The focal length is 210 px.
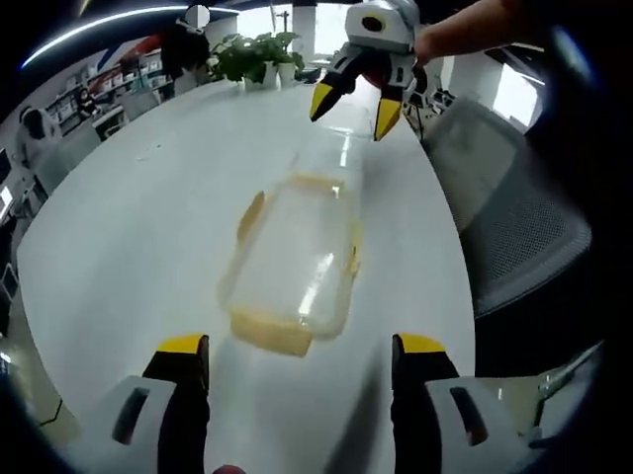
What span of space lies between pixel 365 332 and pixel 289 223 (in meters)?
0.13

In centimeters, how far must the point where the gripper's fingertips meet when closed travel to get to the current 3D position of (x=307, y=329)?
3.6

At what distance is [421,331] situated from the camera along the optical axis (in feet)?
0.50

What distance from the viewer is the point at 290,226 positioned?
0.719 ft

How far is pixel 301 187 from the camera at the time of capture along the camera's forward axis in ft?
0.86

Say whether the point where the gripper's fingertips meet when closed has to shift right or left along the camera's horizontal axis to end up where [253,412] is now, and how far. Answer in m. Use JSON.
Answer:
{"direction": "left", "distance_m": 0.038}

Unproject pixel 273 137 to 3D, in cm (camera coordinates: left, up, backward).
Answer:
(6.8, 19.0, -35.5)

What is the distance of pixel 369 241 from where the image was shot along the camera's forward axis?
0.21 metres

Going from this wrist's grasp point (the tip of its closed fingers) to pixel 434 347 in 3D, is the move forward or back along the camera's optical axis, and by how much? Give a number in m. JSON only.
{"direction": "back", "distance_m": 0.042}

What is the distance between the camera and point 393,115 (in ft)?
0.56

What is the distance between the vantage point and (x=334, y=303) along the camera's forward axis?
16.9 cm

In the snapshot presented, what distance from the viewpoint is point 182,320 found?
0.489 ft

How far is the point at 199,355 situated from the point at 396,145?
447 millimetres

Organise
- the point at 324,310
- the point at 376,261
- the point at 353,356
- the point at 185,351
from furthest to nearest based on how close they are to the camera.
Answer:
1. the point at 376,261
2. the point at 324,310
3. the point at 353,356
4. the point at 185,351

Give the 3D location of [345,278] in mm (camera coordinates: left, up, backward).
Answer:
(-32, -35, -183)

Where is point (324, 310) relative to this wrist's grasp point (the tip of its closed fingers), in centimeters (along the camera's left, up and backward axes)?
(-1.5, -0.8, -4.1)

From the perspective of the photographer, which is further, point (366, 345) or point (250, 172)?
point (250, 172)

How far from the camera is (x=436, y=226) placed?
0.23 meters

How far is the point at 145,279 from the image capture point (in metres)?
0.17

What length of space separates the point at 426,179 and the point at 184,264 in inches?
14.34

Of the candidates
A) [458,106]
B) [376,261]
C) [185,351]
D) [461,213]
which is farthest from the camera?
[458,106]

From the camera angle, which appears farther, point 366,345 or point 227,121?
point 227,121

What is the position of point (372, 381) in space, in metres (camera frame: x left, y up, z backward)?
(-0.048, -0.108, -0.127)

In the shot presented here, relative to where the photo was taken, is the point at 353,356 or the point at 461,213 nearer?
the point at 353,356

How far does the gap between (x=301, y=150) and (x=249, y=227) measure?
0.589 feet

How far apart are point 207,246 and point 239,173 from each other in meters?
0.13

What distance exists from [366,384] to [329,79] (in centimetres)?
30.3
